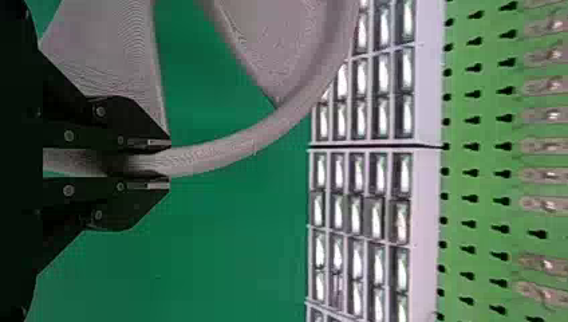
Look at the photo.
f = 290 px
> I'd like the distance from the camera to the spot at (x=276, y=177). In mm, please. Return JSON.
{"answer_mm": 564}
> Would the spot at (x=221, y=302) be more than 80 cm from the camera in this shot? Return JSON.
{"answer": false}
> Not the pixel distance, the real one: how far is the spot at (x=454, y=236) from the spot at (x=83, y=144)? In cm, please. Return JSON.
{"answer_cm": 63.9}
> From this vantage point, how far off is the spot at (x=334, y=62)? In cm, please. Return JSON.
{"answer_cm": 17.3}
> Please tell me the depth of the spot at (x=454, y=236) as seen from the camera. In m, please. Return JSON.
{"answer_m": 0.570}
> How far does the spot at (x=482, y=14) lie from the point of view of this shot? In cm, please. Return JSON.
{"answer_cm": 54.1}
